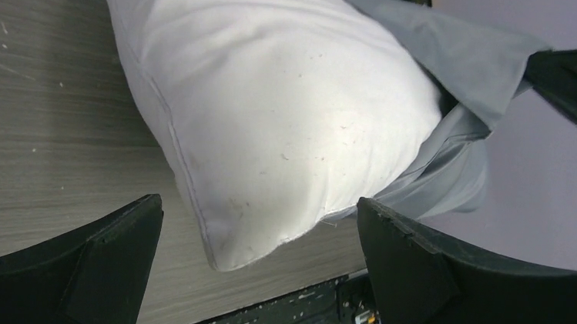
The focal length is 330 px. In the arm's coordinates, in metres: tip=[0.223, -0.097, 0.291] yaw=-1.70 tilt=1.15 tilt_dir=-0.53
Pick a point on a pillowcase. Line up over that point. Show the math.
Pillowcase: at (462, 59)
Where the gripper would land: (237, 201)
Gap right in the picture ≈ 0.221 m
Gap up in the picture ≈ 0.125 m
Picture right, in the arm's axes = (cos(yaw), sin(yaw)) = (cos(-1.70), sin(-1.70)) = (-0.129, -0.992)
Picture up, in the arm's axes = (-sin(yaw), cos(yaw)) = (0.992, -0.129)
Move = gap right * picture right + gap up * picture up = 0.221 * (-0.129, -0.992) + 0.125 * (0.992, -0.129) = (0.095, -0.235) m
New position = tip + move = (0.223, -0.097) + (0.095, -0.235) = (0.318, -0.332) m
Length of the move = sqrt(0.095^2 + (-0.235)^2) = 0.253 m
Already lined up (within 0.02 m)? 0.253 >= 0.02, so no
